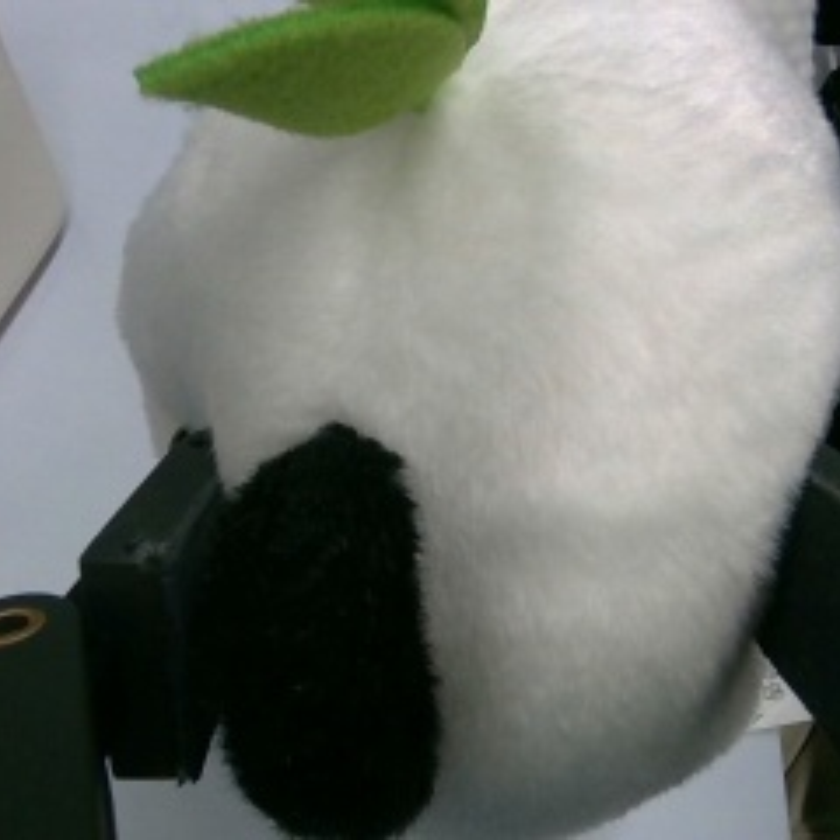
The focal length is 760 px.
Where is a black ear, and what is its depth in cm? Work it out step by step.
Pixel: (323, 631)
Edge pixels: (204, 650), (420, 624)
Apparent size = sqrt((420 - 204)^2 + (650 - 624)^2) = 218 px
Real size ≈ 2.1 cm
Distance from the camera = focal length * real size / apparent size = 760 * 2.1 / 218 = 7.3 cm
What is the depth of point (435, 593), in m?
0.072
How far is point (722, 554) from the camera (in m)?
0.076
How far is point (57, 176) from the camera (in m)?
0.328
